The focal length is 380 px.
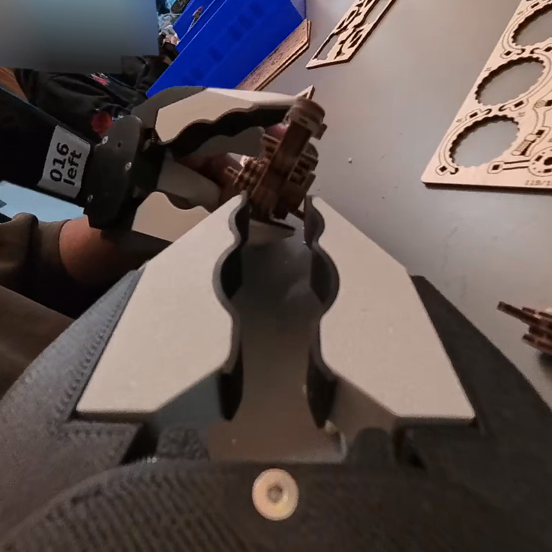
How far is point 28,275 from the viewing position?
38.8 centimetres

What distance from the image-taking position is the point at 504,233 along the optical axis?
6.35 inches

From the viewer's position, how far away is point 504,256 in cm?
15.7

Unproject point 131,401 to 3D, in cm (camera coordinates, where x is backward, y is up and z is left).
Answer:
(-6.8, -2.1, 2.5)

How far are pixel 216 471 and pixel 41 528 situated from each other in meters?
0.02

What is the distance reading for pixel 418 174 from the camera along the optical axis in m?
0.21

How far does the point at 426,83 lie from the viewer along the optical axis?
0.25 meters

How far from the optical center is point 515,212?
0.530ft

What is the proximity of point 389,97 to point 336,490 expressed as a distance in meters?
0.28

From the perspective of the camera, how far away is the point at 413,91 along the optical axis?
25.5cm

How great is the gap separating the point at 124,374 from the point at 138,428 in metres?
0.01

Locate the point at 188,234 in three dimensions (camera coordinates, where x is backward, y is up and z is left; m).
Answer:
(-0.107, 0.013, 0.025)

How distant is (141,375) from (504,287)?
0.459 ft

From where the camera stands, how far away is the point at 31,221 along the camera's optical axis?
0.40 metres

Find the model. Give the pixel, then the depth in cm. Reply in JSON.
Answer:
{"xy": [281, 169], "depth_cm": 13.7}
